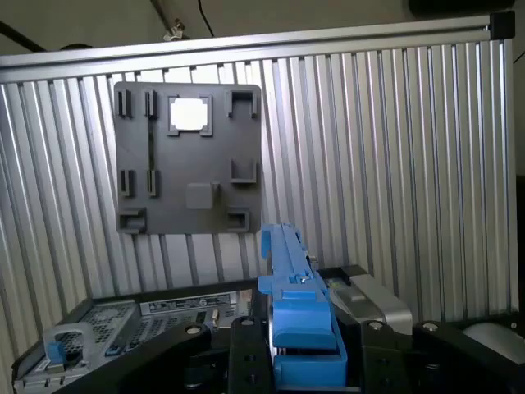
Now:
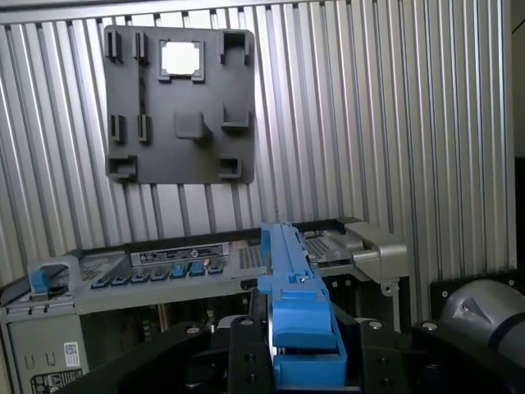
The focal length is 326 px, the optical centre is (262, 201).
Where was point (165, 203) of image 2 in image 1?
[173, 253]
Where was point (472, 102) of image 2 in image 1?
[475, 150]
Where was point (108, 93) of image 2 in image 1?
[118, 147]
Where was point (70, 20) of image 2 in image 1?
[81, 77]
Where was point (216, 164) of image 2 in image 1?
[224, 217]
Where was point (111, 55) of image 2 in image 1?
[121, 113]
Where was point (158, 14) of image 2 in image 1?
[167, 69]
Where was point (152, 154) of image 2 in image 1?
[162, 207]
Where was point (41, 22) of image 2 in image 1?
[53, 79]
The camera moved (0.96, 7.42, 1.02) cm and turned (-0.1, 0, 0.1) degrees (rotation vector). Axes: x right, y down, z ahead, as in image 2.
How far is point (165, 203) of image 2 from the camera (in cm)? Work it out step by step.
In image 1: (173, 253)
Lens distortion: small
Without the rotation = (173, 253) rotated by (0.1, 0, -0.1) degrees = (173, 253)
Parallax in y = 253 - 203 = 50 px
Pixels from centre = 253 - 201 = 52 px
Depth = (focal length * move down - pixels from centre * move ahead) / parallax = (326 * 7.42 - 52 * 1.02) / 50 = (2418.92 - 53.04) / 50 = 2365.88 / 50 = 47.3 cm
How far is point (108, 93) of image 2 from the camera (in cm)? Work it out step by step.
In image 1: (118, 147)
Lens distortion: small
Without the rotation = (118, 147) rotated by (0.1, 0, -0.1) degrees = (118, 147)
Parallax in y = 147 - 93 = 54 px
Pixels from centre = 147 - 201 = -54 px
Depth = (focal length * move down - pixels from centre * move ahead) / parallax = (326 * 7.42 - (-54) * 1.02) / 54 = (2418.92 - (-55.08)) / 54 = 2474 / 54 = 45.8 cm
